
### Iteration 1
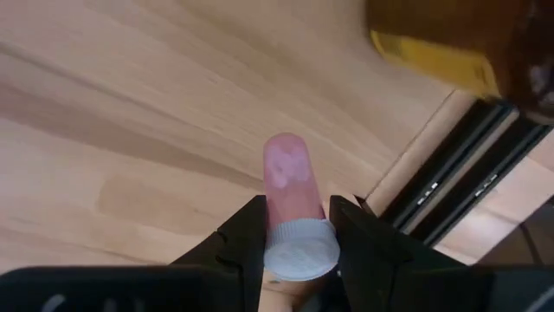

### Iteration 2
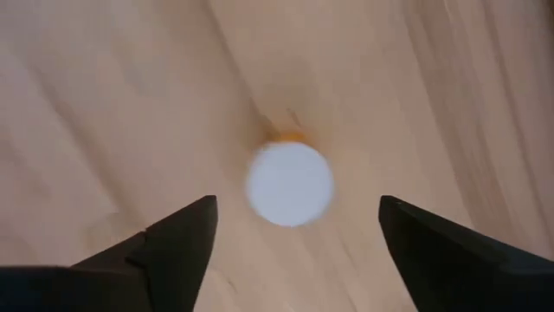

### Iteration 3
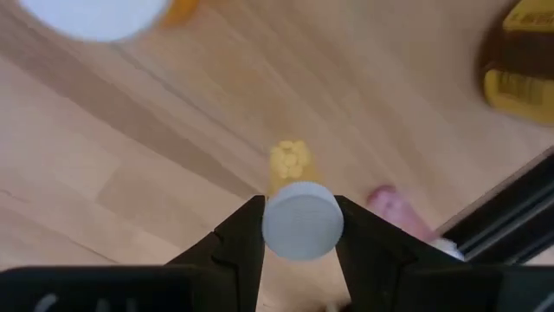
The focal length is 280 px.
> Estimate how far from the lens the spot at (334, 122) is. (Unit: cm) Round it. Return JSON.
{"estimate_cm": 17}
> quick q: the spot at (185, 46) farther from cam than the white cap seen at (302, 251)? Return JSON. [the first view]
{"estimate": true}
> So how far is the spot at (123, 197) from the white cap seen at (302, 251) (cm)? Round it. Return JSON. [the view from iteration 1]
{"estimate_cm": 22}
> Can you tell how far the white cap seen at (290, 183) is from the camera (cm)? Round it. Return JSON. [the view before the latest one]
{"estimate_cm": 14}
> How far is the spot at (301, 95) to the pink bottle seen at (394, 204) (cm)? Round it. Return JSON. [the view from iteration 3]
{"estimate_cm": 9}
